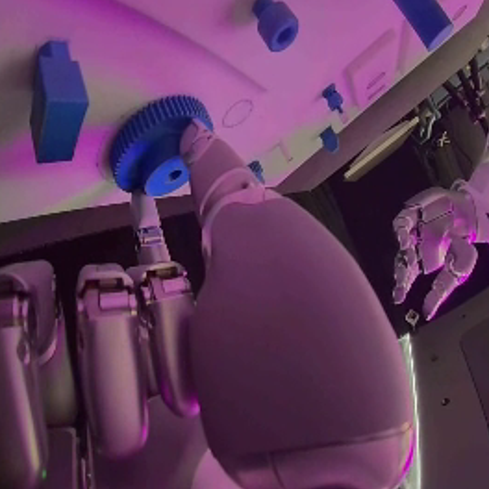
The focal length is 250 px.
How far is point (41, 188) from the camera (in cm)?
11.5
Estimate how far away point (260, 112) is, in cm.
17.3
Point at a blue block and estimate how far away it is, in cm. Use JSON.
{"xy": [56, 100], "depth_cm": 5.6}
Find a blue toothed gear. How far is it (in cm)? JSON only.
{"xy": [160, 143], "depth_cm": 11.9}
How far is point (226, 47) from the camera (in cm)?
8.9
